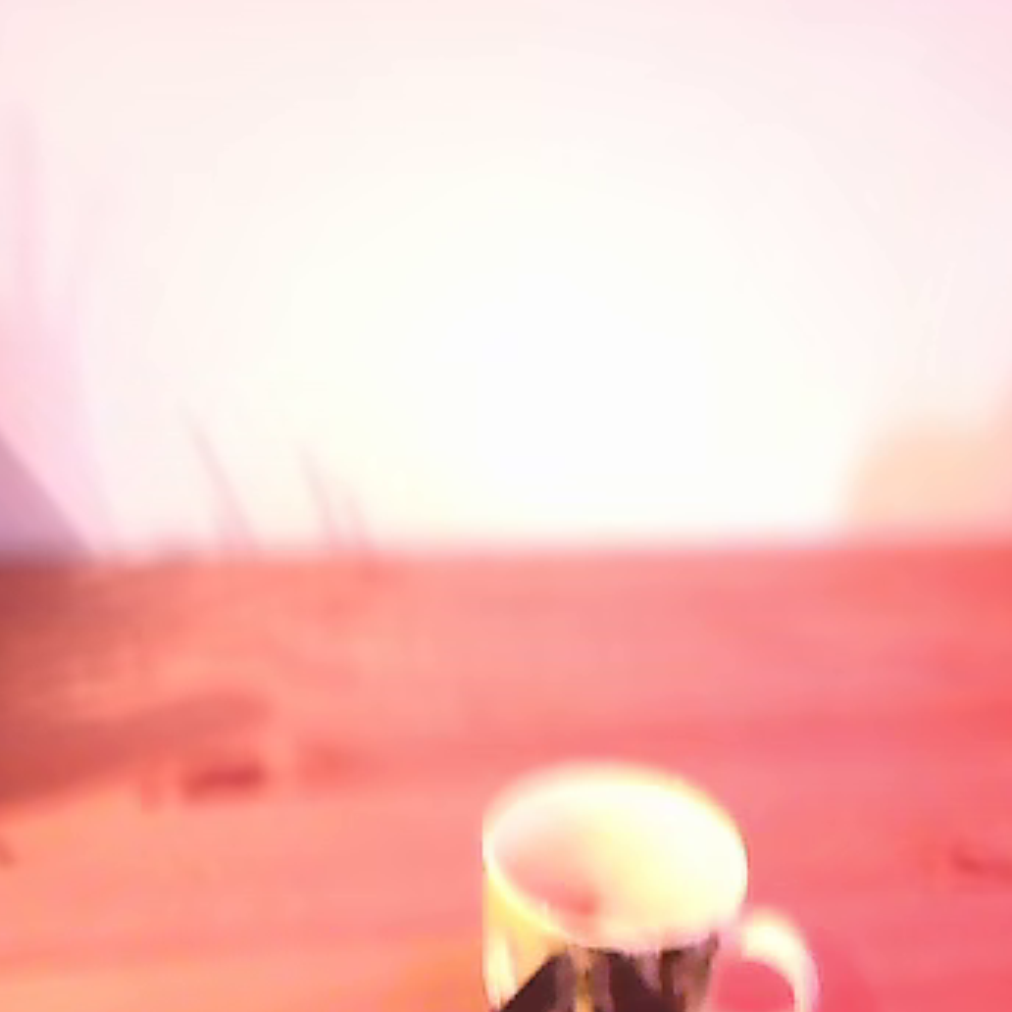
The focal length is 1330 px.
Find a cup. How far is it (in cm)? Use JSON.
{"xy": [613, 860], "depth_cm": 45.5}
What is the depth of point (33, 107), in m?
0.595
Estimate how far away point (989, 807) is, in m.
0.577
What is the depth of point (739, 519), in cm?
79.7
